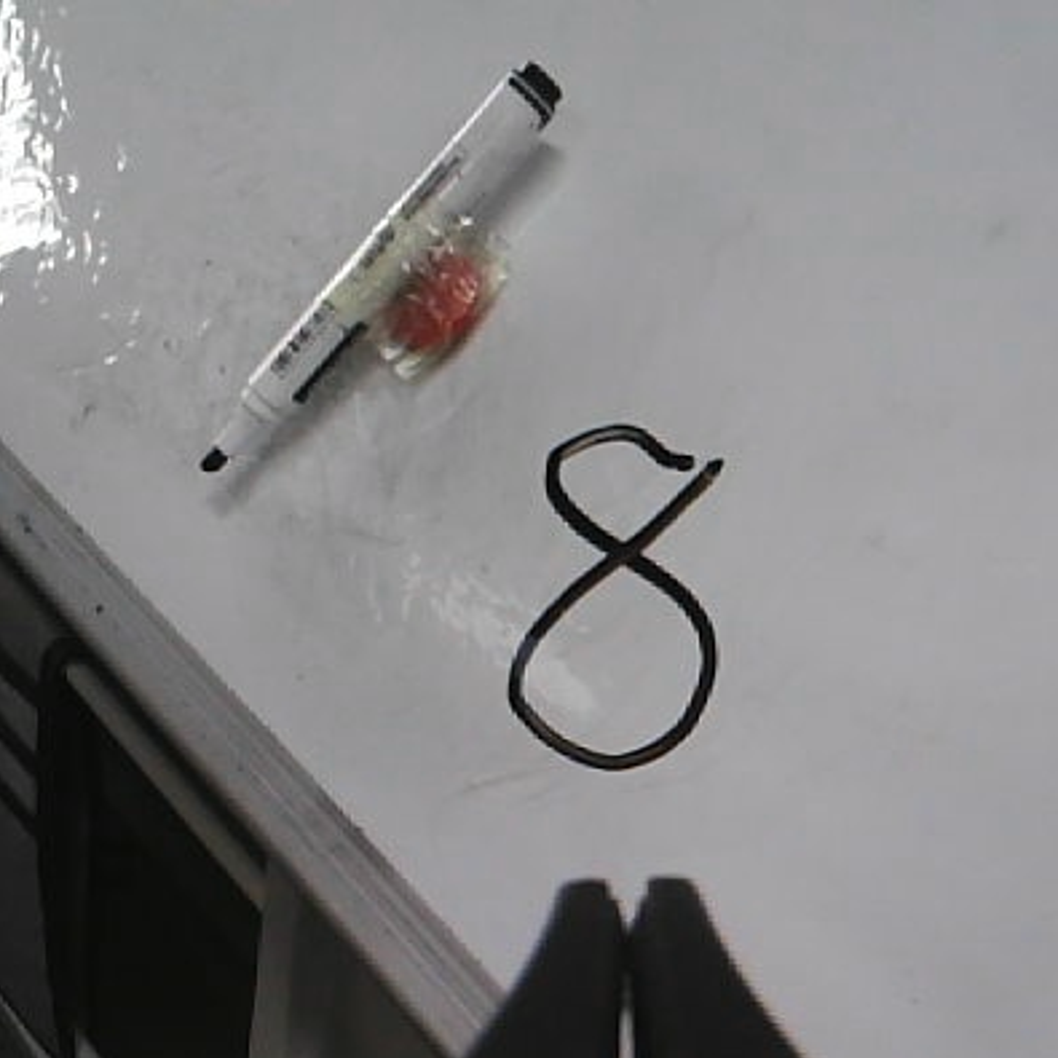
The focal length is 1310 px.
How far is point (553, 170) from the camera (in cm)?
35.7
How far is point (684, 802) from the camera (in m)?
0.29
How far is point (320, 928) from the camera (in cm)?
35.9
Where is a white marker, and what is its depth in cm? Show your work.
Pixel: (507, 121)
Edge pixels: (210, 471), (549, 77)
Size in pixels = sqrt((549 - 210)^2 + (471 - 77)^2) = 520 px
Actual size: about 14.2 cm
Distance = focal length * actual size / size in pixels = 1310 * 14.2 / 520 = 35.8 cm
